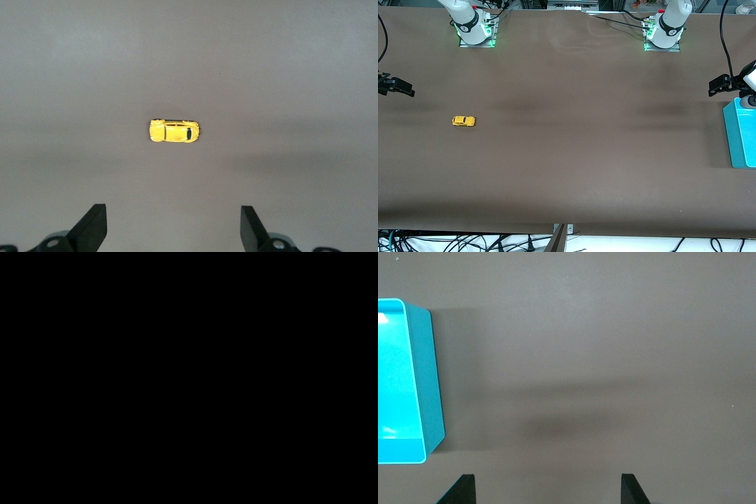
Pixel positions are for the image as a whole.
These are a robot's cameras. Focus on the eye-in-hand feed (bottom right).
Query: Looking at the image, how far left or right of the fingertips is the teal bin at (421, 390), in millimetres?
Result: Left by 273 millimetres.
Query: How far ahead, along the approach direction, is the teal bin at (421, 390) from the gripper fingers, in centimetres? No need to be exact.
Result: 33 centimetres.
